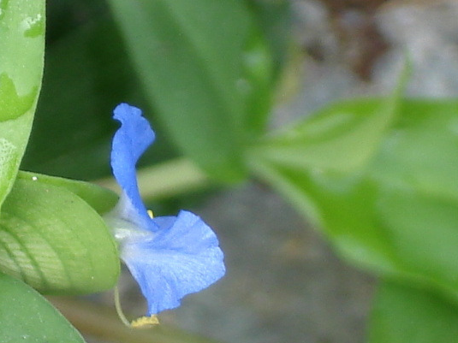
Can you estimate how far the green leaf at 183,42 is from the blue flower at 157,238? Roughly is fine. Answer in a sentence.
I'd say 6cm.
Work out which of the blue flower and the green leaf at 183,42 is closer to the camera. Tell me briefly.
The blue flower, by the look of it.
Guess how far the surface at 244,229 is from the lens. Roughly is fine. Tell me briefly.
Approximately 21cm.
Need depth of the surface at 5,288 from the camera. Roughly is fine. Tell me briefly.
Looks like 12cm.
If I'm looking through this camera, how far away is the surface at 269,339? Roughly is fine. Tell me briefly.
21cm.
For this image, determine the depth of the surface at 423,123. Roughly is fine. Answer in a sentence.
It's 18cm away.
